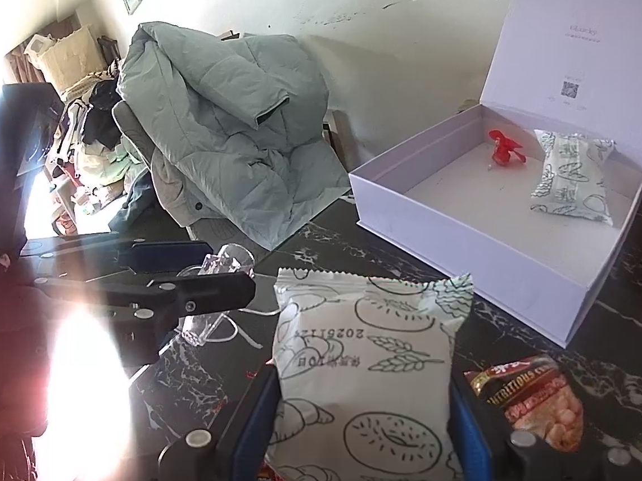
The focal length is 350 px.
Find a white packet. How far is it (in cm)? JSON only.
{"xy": [363, 349], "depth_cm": 10.5}
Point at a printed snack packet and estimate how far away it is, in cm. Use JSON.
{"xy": [532, 392], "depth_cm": 15.8}
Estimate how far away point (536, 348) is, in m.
0.214
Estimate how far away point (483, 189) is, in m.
0.340
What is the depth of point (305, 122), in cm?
81.5
